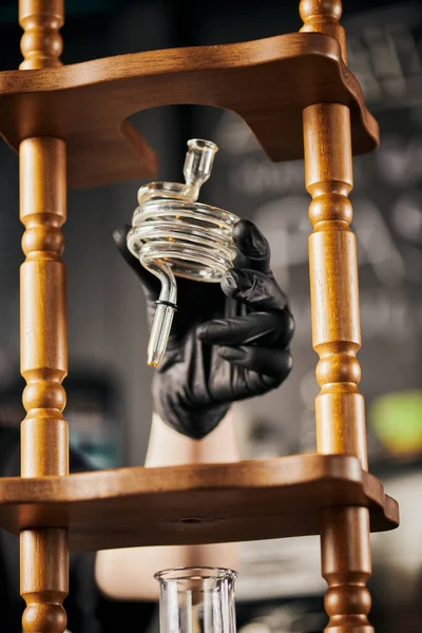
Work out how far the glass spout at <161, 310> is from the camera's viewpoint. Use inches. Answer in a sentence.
The z-distance from the camera to the glass spout at <161, 310> is 50.9 inches.
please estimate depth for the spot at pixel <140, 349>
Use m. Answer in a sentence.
The depth of the spot at pixel <140, 349> is 1.793 meters.
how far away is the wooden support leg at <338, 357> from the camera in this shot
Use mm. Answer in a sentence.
The z-distance from the camera to the wooden support leg at <338, 357> is 1240 millimeters.
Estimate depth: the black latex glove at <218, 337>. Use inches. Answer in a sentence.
The camera sees the black latex glove at <218, 337> at a depth of 51.7 inches.
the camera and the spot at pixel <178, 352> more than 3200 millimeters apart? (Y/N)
N.
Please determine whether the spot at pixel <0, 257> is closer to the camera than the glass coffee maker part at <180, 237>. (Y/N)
N.
